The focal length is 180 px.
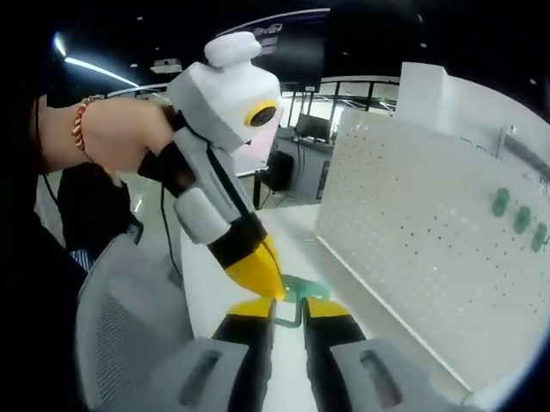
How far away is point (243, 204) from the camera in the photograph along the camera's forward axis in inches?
5.48

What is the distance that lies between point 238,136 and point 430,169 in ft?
1.002

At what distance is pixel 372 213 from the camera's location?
14.00 inches

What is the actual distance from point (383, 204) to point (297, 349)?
32.2 cm

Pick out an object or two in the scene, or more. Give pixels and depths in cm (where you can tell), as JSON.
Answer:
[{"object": "mounting plate", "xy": [431, 232], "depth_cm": 23.1}, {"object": "green hook", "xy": [301, 285], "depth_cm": 13.2}, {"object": "grey mesh chair", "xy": [119, 319]}]

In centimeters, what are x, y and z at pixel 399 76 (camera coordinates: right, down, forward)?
(232.3, -253.2, 220.7)

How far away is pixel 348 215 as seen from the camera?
42.3 cm

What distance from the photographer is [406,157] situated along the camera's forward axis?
0.267 metres

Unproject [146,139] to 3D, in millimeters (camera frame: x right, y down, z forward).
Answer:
(-92, -48, 101)

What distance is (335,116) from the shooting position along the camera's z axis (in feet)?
13.454

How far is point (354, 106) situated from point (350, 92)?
0.411 m

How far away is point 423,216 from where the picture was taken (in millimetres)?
246

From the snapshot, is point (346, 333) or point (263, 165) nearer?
point (346, 333)

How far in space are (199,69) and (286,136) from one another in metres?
3.062

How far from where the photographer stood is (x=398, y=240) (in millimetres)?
297

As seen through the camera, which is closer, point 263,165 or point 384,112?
point 263,165

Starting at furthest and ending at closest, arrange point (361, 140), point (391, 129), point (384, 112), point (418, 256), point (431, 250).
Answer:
point (384, 112) > point (361, 140) > point (391, 129) > point (418, 256) > point (431, 250)

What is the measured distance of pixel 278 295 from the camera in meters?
0.126
